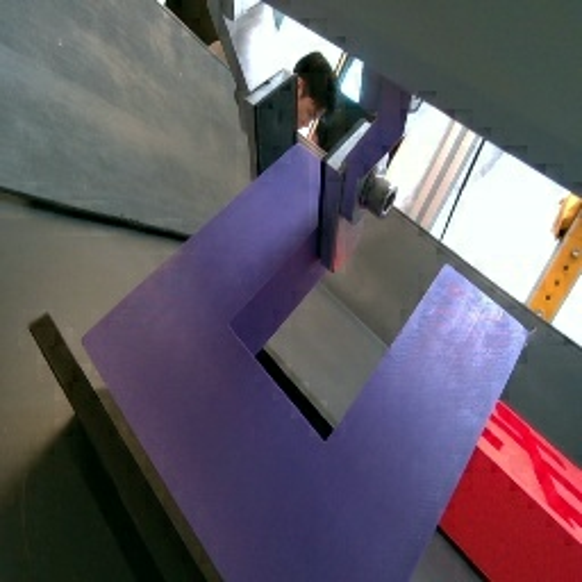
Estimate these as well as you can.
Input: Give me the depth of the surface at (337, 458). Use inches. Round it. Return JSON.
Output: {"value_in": 5}
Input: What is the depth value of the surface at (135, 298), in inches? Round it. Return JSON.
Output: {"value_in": 7}
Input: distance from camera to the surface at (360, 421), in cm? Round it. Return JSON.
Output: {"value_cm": 14}
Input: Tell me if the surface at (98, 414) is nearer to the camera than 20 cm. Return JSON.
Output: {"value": true}
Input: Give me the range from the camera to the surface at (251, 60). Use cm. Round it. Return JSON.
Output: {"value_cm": 19}
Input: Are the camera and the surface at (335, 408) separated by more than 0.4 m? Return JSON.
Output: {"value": false}
